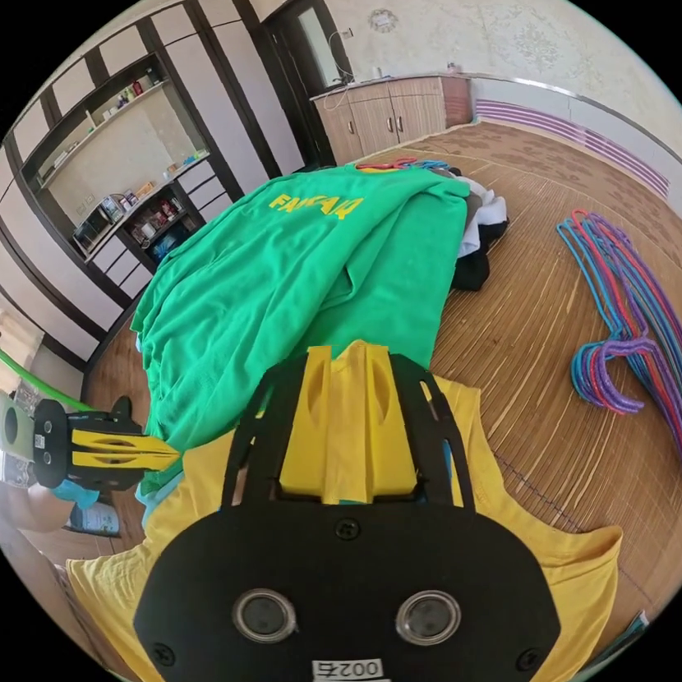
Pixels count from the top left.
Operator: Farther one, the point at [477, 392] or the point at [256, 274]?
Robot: The point at [256, 274].
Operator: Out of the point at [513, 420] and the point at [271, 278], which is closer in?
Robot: The point at [513, 420].
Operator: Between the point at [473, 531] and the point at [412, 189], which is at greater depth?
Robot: The point at [412, 189].
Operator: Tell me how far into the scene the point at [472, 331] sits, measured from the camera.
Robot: 226 millimeters.
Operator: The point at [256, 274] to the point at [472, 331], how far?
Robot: 309 millimeters.
